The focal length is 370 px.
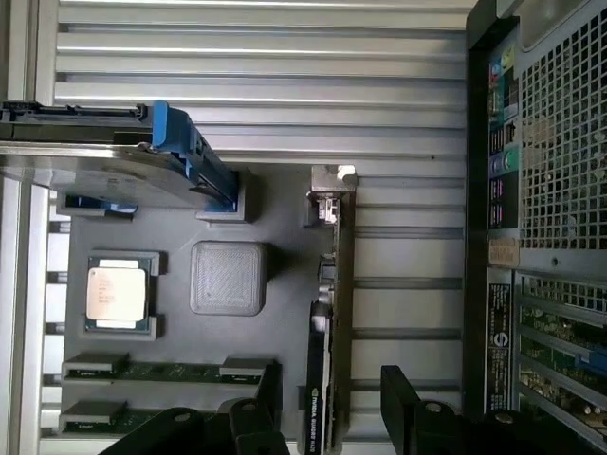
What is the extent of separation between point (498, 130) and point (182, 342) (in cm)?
27.7

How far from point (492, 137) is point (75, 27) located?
336 millimetres

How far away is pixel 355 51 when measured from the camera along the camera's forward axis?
0.295m

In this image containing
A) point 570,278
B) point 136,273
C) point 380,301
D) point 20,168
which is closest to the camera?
point 20,168

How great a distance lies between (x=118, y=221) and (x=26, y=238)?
82 millimetres

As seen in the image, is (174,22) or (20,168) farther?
(174,22)

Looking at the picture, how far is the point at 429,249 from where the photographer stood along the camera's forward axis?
0.291 meters

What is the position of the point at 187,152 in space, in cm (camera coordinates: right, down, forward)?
(-4.3, -3.0, 14.0)

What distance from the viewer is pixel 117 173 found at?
16.8 centimetres

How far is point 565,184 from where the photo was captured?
194 millimetres

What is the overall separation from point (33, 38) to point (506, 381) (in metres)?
0.452

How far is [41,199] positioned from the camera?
29.1 centimetres

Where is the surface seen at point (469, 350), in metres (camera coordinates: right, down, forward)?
(0.121, 0.086, 0.271)

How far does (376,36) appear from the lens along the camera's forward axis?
295 mm

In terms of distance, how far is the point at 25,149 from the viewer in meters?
0.137

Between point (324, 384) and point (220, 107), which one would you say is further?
point (220, 107)

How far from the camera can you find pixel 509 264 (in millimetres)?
242

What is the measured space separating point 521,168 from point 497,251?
0.194 feet

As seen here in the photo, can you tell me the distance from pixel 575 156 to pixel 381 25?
182 mm

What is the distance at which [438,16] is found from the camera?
294 millimetres

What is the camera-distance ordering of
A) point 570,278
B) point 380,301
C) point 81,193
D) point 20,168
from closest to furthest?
point 20,168 < point 570,278 < point 81,193 < point 380,301

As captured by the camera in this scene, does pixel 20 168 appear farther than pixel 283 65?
No

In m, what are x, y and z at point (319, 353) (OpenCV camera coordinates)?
(0.009, 0.068, 0.210)
